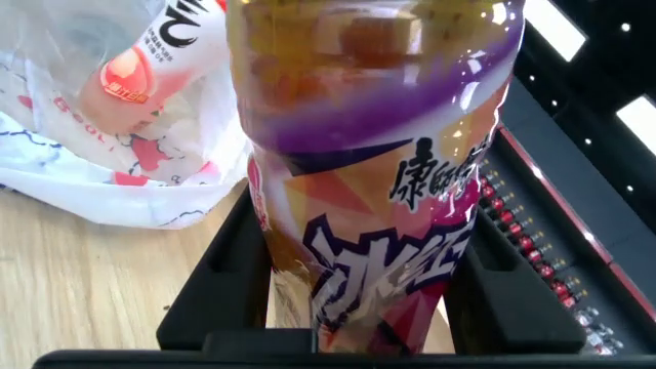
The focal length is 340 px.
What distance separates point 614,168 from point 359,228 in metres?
3.125

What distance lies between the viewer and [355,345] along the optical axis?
0.089 metres

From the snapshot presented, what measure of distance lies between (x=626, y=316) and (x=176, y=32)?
1.997 meters

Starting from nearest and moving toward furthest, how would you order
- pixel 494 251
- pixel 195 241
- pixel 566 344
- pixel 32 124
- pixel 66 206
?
1. pixel 566 344
2. pixel 494 251
3. pixel 66 206
4. pixel 32 124
5. pixel 195 241

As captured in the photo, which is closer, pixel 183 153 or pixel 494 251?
pixel 494 251

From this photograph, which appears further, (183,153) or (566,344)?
(183,153)

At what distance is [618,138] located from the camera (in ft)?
7.852

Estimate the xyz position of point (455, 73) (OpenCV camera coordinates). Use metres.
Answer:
(0.022, -0.019, 0.057)

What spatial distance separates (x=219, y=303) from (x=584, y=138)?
123.22 inches

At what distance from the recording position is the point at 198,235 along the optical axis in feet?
1.187

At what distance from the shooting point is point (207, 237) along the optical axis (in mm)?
372

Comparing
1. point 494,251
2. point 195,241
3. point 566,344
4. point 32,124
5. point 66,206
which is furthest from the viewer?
point 195,241

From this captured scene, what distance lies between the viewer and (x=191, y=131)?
0.379 m

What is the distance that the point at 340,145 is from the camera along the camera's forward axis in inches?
2.40

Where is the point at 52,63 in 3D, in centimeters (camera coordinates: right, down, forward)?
(-26.4, -11.7, 32.4)

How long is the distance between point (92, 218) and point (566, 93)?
10.491 feet

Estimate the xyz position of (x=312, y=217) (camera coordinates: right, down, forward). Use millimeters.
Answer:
(-3, 7, 71)

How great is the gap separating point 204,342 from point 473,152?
0.064 m

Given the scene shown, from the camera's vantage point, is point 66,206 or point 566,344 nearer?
point 566,344

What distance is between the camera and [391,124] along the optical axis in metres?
0.059

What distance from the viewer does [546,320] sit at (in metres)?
0.068

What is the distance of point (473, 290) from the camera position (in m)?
0.079

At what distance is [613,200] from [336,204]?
2.921m
